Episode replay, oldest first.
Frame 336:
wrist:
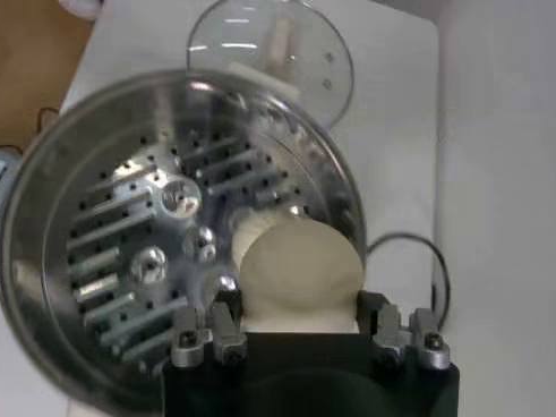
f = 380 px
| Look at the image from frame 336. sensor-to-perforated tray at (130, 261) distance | 35.9 centimeters. |
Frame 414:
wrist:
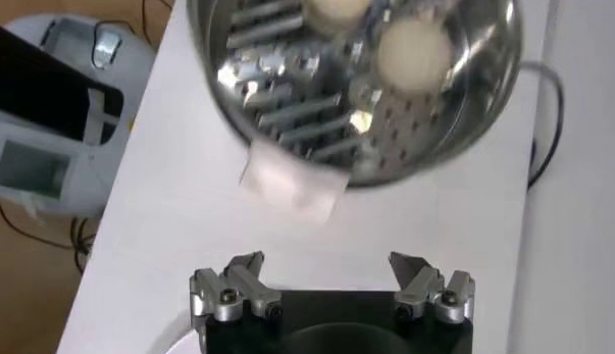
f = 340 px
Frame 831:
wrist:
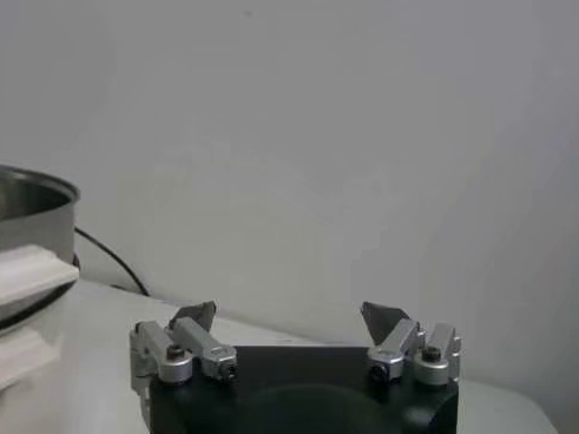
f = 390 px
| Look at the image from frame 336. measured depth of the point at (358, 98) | 65.2 centimeters. |
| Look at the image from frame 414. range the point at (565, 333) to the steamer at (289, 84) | 52.1 centimeters. |
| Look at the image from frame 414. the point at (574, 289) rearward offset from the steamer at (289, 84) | 14.1 centimeters. |
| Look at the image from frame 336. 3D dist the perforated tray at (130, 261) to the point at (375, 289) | 35.4 centimeters. |
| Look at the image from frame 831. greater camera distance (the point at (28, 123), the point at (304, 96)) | The point at (28, 123). |
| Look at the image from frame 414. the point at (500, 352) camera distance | 48.4 centimeters. |
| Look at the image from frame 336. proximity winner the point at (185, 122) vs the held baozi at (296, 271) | The held baozi at (296, 271). |
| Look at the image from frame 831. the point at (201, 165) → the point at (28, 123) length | 33.2 centimeters. |
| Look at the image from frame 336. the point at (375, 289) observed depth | 55.6 centimeters. |
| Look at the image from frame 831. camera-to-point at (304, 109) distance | 55.5 centimeters. |
